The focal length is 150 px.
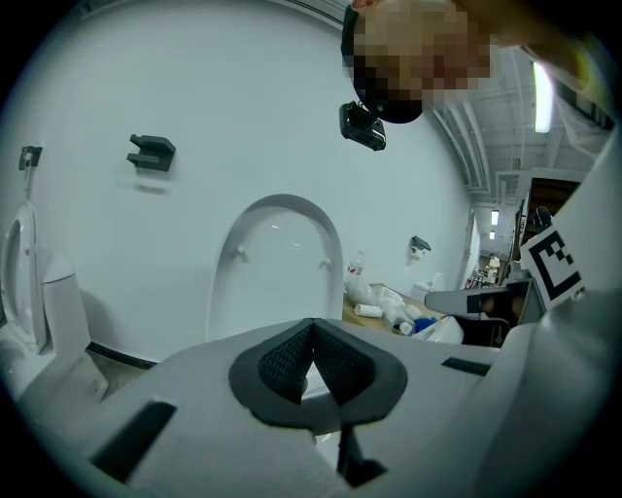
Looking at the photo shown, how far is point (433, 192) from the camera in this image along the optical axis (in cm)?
118.8

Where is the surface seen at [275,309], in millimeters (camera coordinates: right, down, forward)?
(-94, 169, 376)

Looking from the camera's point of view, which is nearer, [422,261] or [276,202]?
[276,202]

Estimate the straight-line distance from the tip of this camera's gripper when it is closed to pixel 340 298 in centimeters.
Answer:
36.3

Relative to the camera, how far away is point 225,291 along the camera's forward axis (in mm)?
306

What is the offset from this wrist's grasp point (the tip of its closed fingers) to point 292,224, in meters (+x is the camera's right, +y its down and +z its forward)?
(-0.058, -0.118, 0.290)

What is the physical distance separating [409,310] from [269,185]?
2.568ft

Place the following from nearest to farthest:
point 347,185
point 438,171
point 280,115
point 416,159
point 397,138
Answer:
1. point 280,115
2. point 347,185
3. point 397,138
4. point 416,159
5. point 438,171

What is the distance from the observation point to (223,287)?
30.0 cm

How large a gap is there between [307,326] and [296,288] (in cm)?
32.2

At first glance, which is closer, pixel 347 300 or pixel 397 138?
pixel 347 300

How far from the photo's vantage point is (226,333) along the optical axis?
30.5 cm

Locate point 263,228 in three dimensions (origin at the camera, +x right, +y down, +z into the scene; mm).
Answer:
(-116, -49, 358)

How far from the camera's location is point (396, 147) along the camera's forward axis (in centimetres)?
85.3

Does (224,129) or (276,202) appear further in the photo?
(224,129)

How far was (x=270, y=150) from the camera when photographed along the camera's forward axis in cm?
54.1

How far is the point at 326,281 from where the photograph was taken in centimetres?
46.0

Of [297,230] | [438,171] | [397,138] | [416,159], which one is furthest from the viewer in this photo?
[438,171]

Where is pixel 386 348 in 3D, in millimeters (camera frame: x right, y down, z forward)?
(36, 48, 57)

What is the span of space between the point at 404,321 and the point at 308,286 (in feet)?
1.11

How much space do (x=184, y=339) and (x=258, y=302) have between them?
554mm

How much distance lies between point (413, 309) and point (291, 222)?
59.4 cm

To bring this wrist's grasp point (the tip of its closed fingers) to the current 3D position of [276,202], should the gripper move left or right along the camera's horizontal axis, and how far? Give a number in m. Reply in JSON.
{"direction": "left", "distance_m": 0.095}

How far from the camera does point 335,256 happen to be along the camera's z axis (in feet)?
1.50

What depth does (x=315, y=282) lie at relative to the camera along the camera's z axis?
0.44 metres

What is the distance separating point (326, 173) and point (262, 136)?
0.33m

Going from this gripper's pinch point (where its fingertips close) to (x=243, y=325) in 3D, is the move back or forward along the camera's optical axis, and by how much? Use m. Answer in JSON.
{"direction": "forward", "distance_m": 0.219}
